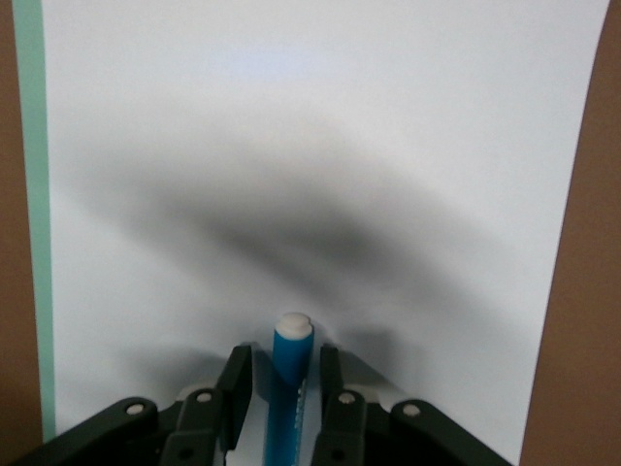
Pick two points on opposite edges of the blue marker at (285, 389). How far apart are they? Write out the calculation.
Physical size ~ 1.4 cm
Edge pixels: (270, 388), (305, 391)
Size in the image = sqrt((305 - 270)**2 + (391 - 388)**2) = 35 px
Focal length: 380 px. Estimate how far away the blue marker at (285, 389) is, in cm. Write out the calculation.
Distance = focal length * physical size / size in the image = 380 * 1.4 / 35 = 15.2 cm
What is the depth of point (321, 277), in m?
0.16
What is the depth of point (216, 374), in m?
0.17
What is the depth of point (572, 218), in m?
0.15
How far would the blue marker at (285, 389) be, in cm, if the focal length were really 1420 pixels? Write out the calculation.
Distance = focal length * physical size / size in the image = 1420 * 1.4 / 35 = 56.8 cm
